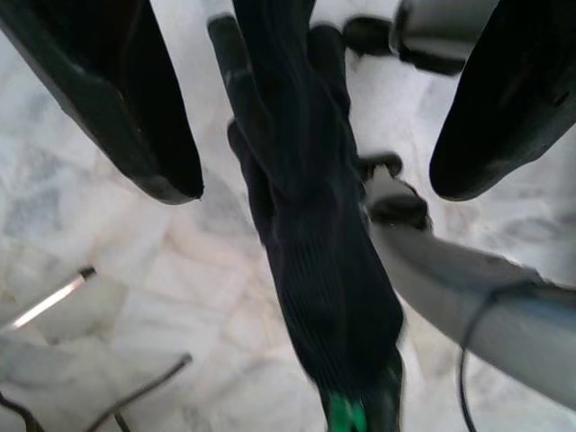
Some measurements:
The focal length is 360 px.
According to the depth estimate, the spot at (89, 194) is 33.5 inches from the camera.
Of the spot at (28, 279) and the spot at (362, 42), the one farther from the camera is the spot at (28, 279).
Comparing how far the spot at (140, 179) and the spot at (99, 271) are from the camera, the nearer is the spot at (140, 179).
